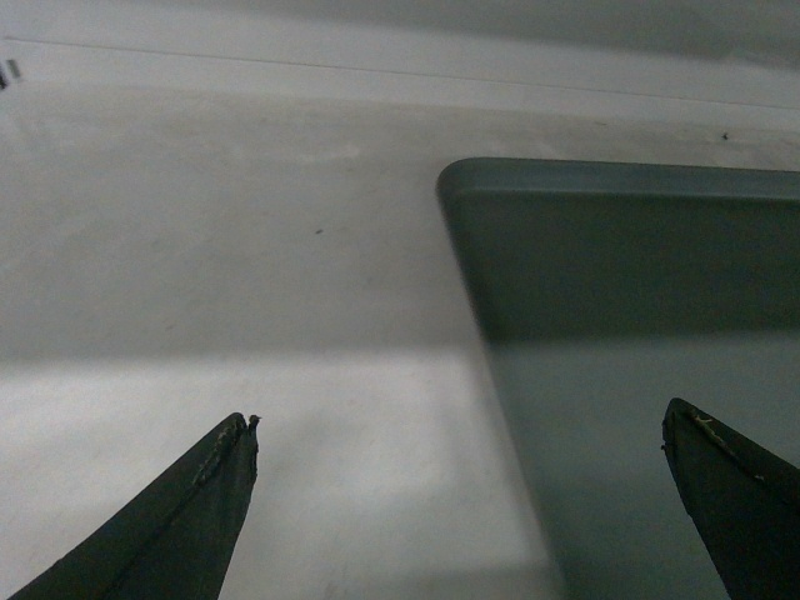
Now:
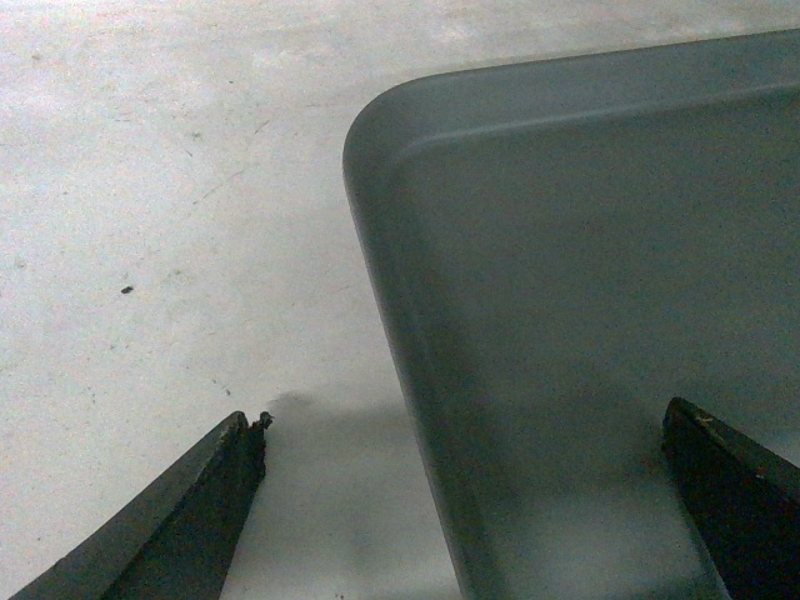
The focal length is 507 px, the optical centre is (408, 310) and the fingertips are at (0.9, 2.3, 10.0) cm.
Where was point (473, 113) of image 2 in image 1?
[505, 179]
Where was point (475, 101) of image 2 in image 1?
[508, 174]
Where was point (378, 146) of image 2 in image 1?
[453, 184]
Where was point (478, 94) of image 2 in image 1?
[510, 170]
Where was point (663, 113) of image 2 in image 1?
[612, 196]
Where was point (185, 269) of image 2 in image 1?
[347, 227]
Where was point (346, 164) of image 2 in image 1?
[437, 188]
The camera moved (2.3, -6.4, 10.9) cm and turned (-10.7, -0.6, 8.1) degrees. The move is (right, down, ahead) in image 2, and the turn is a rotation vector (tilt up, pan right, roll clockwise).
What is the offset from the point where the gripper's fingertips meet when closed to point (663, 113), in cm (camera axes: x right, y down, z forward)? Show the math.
In image 1: (612, 196)
Lens distortion: small
Corrected for the turn = (612, 196) rotated by (10.7, 0.6, -8.1) degrees = (606, 59)
Disparity in x = 606 − 663 = -57 px
Pixels from centre = 606 − 408 = 198 px
Depth = (focal length × move right − pixels from centre × move ahead) ÷ disparity = (507 × 2.3 − 198 × 10.9) ÷ (-57) = (1166.1 − 2158.2) ÷ (-57) = -992.1 ÷ (-57) = 17.4 cm
Right of the camera ≈ 8.9 cm
Down from the camera ≈ -6.9 cm
From the fingertips = (right, down, depth) − fingertips = (8.9, -6.9, 17.4) − (0.9, 2.3, 10.0) = (8.0, -9.2, 7.4) cm
Would the fingertips close on that exact spot? no
